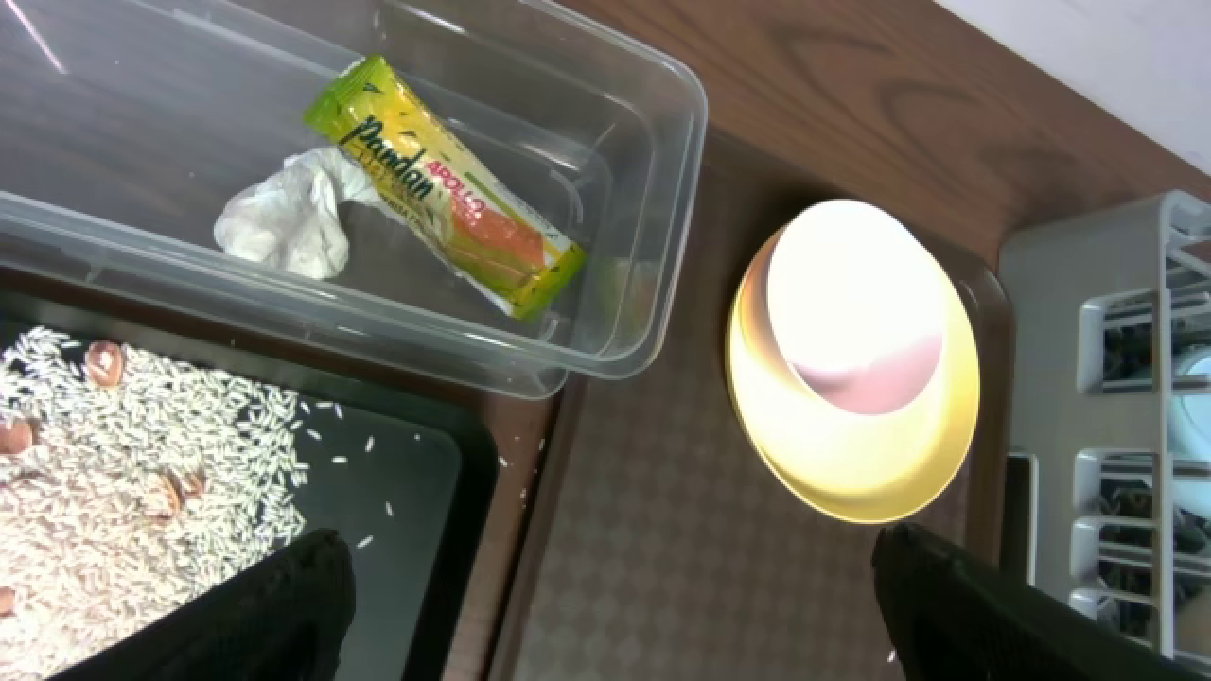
What's the distance between the black tray @ (430, 471) and the white tissue @ (279, 229)?
Answer:
Around 4.9 inches.
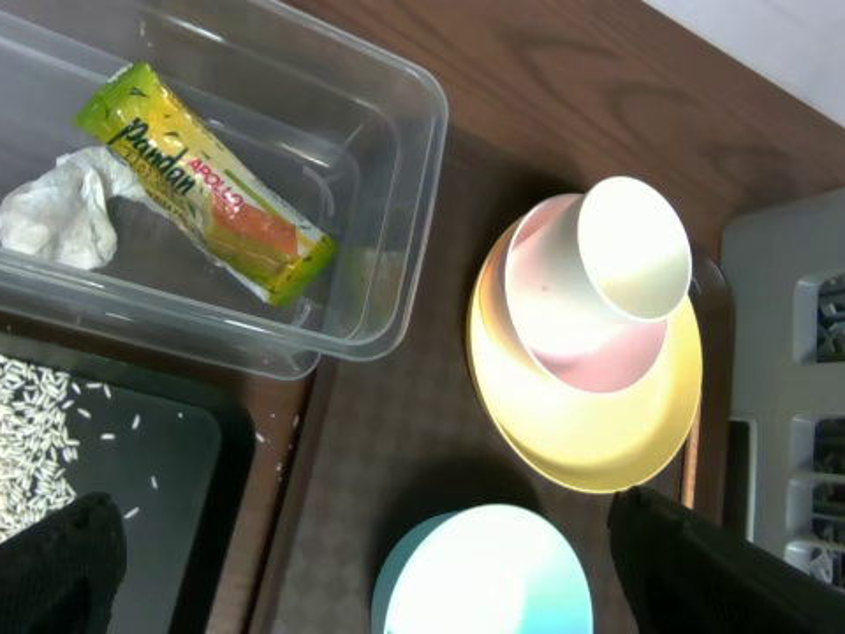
What's the distance between the light blue bowl @ (483, 571) and the white tissue @ (51, 222)?
Answer:
Around 11.2 inches.
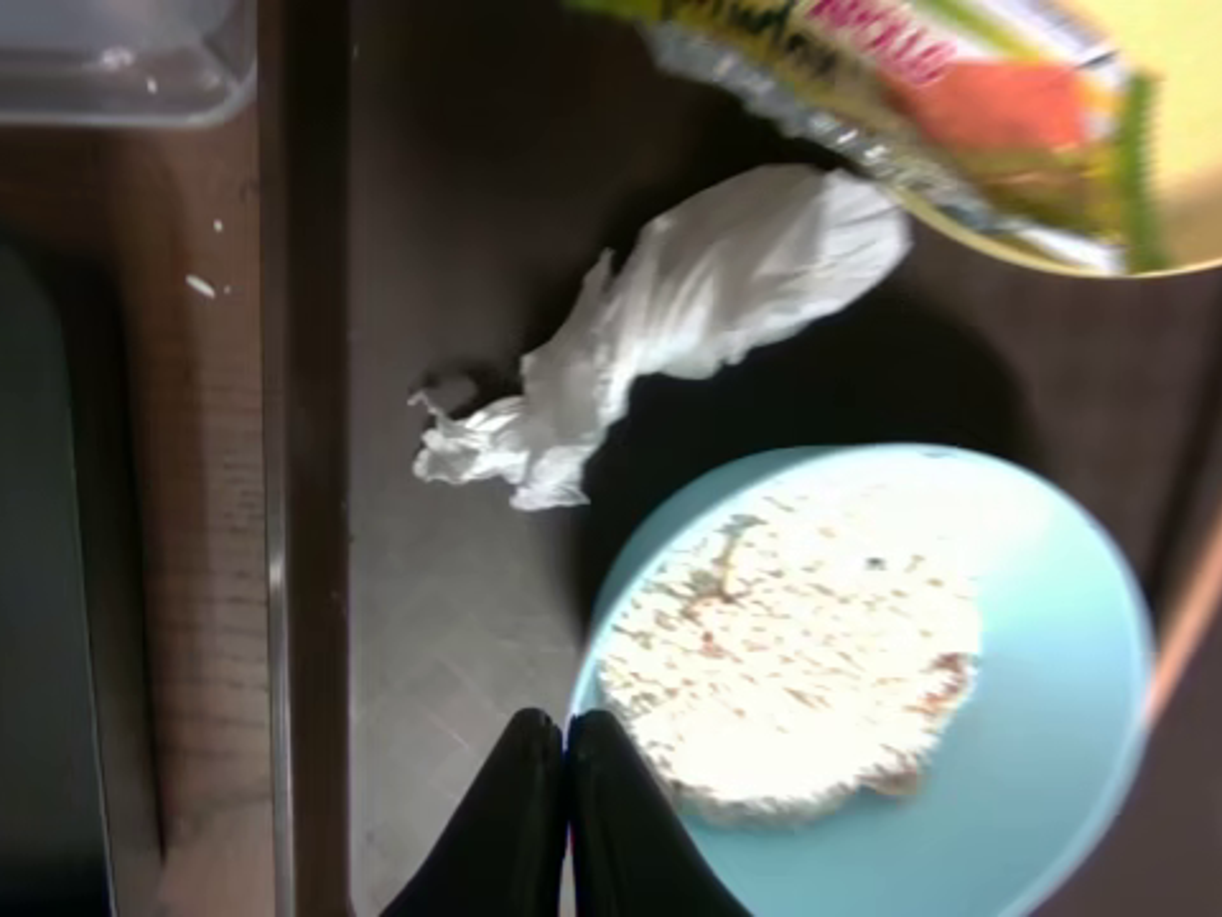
What's the distance between the snack wrapper @ (976, 98) and the rice @ (790, 658)?
Answer:
Around 4.9 inches.
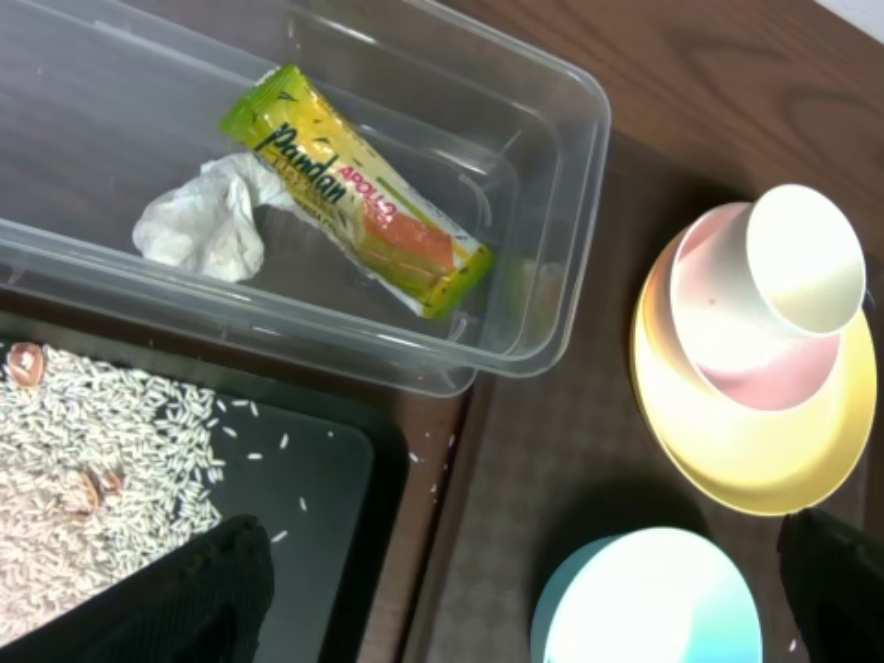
What's the distance between the white cup @ (768, 293) and the white tissue @ (196, 232)?
Answer:
Around 10.3 inches.
